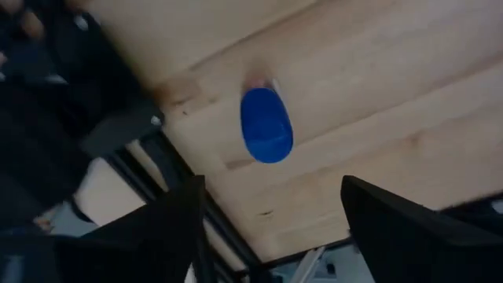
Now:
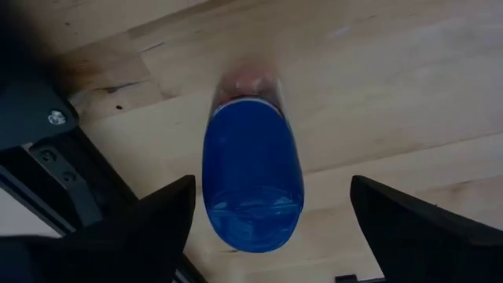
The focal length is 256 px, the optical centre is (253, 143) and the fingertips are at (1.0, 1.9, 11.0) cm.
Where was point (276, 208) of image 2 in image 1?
[276, 136]
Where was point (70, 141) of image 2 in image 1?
[159, 138]
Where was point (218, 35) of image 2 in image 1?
[237, 61]
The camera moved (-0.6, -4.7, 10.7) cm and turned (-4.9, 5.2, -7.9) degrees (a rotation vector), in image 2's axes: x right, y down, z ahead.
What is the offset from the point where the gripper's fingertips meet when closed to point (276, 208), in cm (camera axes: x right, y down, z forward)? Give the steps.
Same point in image 1: (276, 136)
Lens distortion: small
With the camera's turn undone = (276, 136) rotated by (4.9, -5.2, 7.9) degrees = (255, 116)
Disparity in y = 116 - 208 = -92 px
Pixels from centre = 116 - 143 = -27 px
Depth = (focal length * move down - pixels from centre * move ahead) / disparity = (256 * (-4.7) - (-27) * 10.7) / (-92) = (-1203.2 - (-288.9)) / (-92) = -914.3 / (-92) = 9.9 cm
Right of the camera = (x - centre x) * depth / focal length = (276 - 253) * 9.9 / 256 = 0.9 cm
Down from the camera = (y - centre y) * depth / focal length = (208 - 143) * 9.9 / 256 = 2.5 cm
Offset = (right, down, depth) - fingertips = (0.9, 2.5, 9.9) - (1.0, 1.9, 11.0) = (-0.1, 0.6, -1.1) cm
Is that point where the fingertips would close? yes
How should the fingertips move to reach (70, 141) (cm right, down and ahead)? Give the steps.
Same point in image 1: (159, 138)
Lens distortion: small
With the camera's turn undone = (159, 138) rotated by (4.9, -5.2, 7.9) degrees = (134, 100)
Disparity in x = 134 - 70 = 64 px
Pixels from centre = 134 - 253 = -119 px
Depth = (focal length * move right - pixels from centre * move ahead) / disparity = (256 * (-0.6) - (-119) * 10.7) / 64 = (-153.6 - (-1273.3)) / 64 = 1119.7 / 64 = 17.5 cm
Right of the camera ≈ -12.7 cm
Down from the camera ≈ -0.1 cm
Offset = (right, down, depth) - fingertips = (-12.7, -0.1, 17.5) - (1.0, 1.9, 11.0) = (-13.7, -2.0, 6.5) cm
Is that point where the fingertips would close? no
